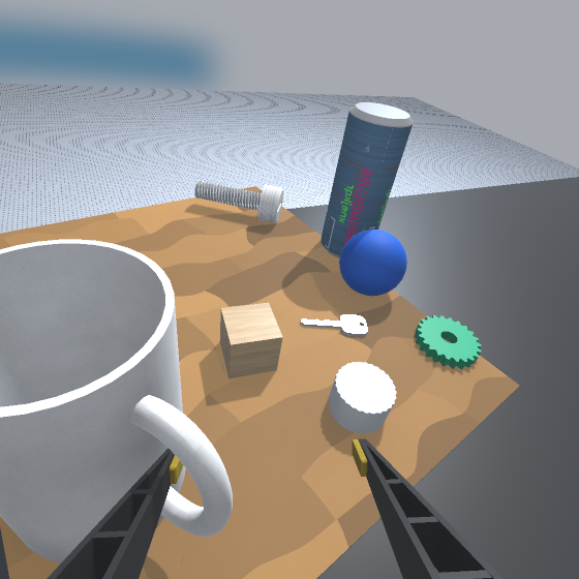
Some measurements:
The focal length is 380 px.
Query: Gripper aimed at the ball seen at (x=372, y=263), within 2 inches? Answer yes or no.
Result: no
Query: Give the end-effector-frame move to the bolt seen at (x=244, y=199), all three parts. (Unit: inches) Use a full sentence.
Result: The hand-frame displacement from the fingertips to the bolt seen at (x=244, y=199) is 0.9 inches to the left, 4.7 inches up and 10.8 inches forward.
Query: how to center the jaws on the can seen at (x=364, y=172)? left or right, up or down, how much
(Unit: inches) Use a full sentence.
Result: Centering the claw on the can seen at (x=364, y=172) means moving it 3.2 inches to the right and 5.3 inches up.
